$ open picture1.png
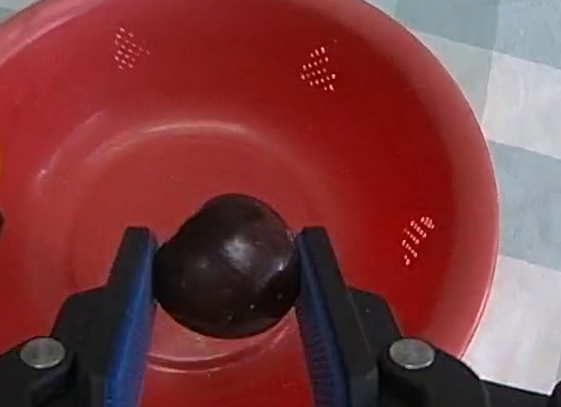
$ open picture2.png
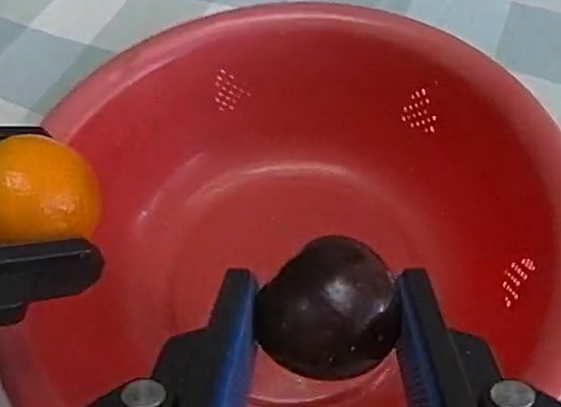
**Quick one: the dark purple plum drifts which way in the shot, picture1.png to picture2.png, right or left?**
right

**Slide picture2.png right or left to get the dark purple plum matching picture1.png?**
left

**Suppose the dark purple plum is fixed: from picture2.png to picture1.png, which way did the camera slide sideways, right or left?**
right

